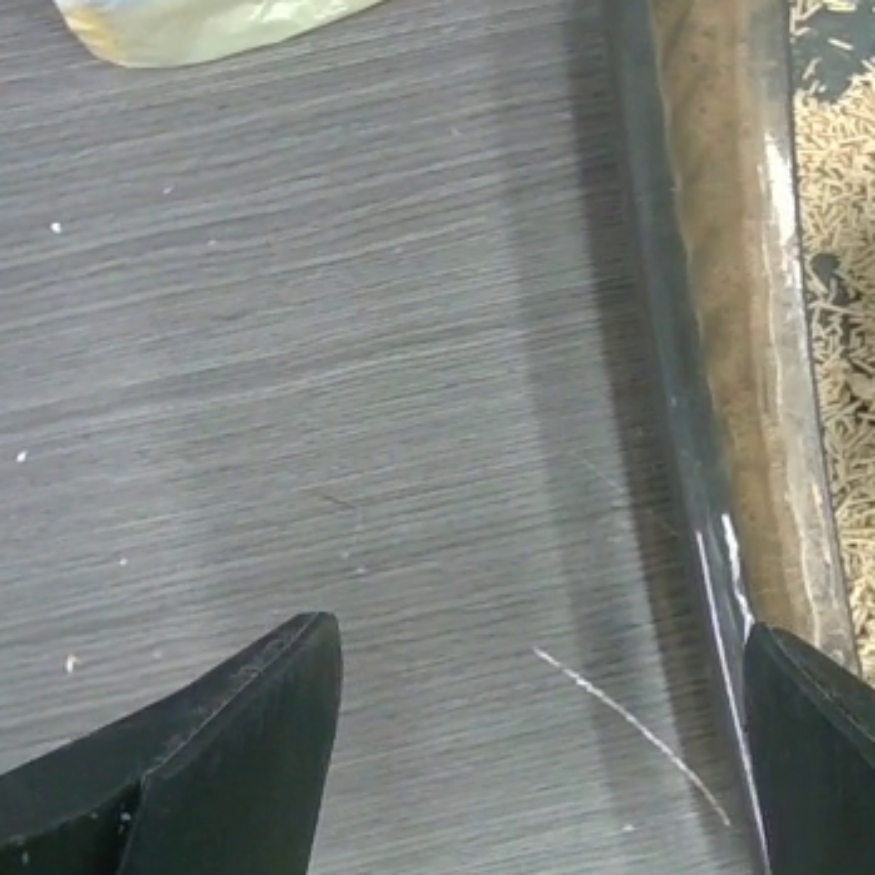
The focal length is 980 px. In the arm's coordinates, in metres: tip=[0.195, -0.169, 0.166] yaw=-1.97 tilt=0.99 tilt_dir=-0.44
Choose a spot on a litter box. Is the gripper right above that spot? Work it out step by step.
Litter box: at (698, 23)
Where the gripper would land: (513, 639)
Offset right in the picture ≈ 0.038 m
Offset up in the picture ≈ 0.142 m
Picture right, in the arm's axes = (cos(yaw), sin(yaw)) = (cos(-1.97), sin(-1.97)) = (-0.389, -0.921)
Picture up, in the arm's axes = (-sin(yaw), cos(yaw)) = (0.921, -0.389)
Move = offset right × picture right + offset up × picture up = 0.038 × (-0.389, -0.921) + 0.142 × (0.921, -0.389) = (0.116, -0.090) m
Goal = tip + move = (0.195, -0.169) + (0.116, -0.090) = (0.311, -0.259) m
Length of the move = √(0.116² + (-0.090)²) = 0.147 m
Lined up (within 0.02 m)? 0.147 ≥ 0.02, so no
